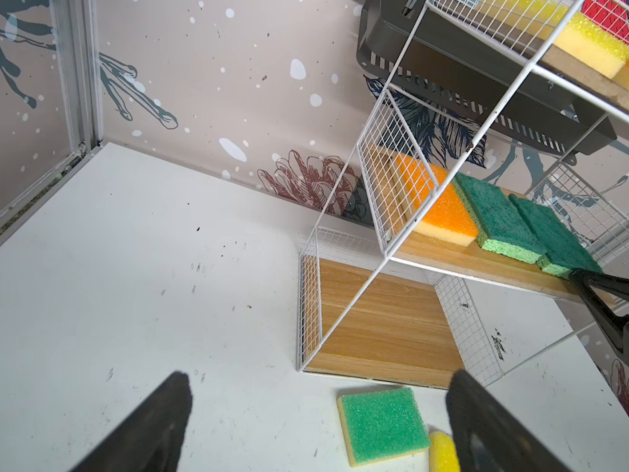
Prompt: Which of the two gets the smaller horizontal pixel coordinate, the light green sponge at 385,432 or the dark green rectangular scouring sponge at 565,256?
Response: the light green sponge

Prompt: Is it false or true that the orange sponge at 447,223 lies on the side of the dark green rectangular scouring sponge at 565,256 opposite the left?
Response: false

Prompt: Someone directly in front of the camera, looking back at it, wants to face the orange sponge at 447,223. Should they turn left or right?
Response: left

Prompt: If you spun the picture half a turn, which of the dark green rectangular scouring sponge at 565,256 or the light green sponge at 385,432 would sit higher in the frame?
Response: the light green sponge

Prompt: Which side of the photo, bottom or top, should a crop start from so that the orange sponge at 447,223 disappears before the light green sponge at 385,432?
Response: top

